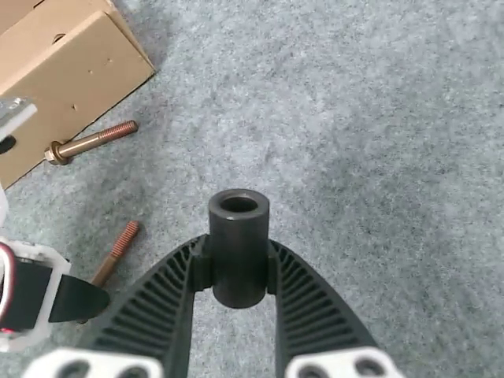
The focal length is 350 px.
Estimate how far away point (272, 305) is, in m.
0.214
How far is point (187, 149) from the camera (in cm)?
26.7
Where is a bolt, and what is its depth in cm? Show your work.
Location: (58, 153)
Edge pixels: (44, 156), (135, 132)
Apparent size = √((135 − 44)² + (156 − 132)²) = 94 px
Physical size ≈ 7.2 cm
Depth = focal length × physical size ÷ apparent size = 350 × 7.2 ÷ 94 = 26.8 cm
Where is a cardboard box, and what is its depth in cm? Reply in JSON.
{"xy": [75, 61], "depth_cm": 25.1}
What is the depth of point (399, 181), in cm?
22.0
